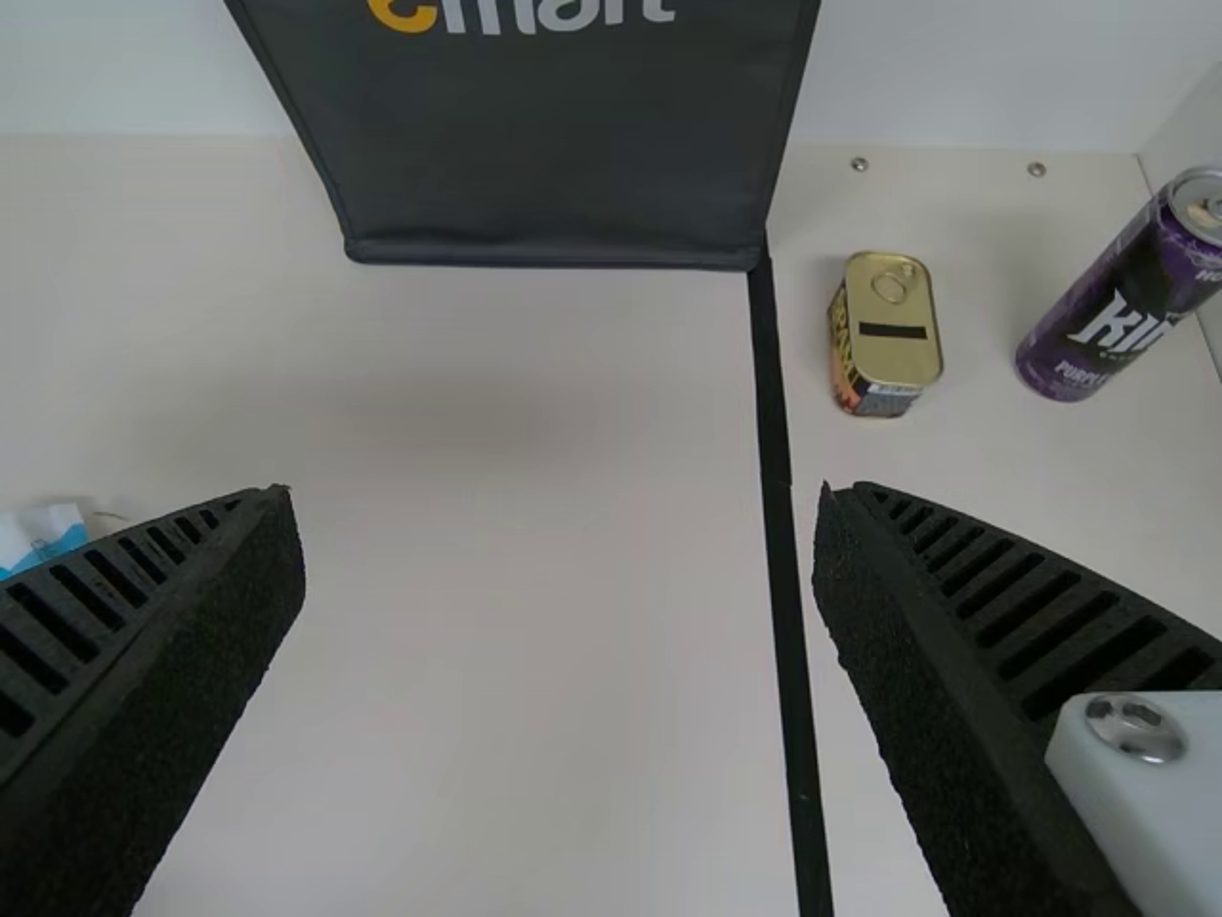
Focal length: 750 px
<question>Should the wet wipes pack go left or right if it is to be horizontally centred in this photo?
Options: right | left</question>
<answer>right</answer>
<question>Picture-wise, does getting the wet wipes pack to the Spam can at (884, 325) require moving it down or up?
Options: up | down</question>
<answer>up</answer>
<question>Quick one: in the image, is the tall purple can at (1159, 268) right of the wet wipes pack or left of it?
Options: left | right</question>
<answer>right</answer>
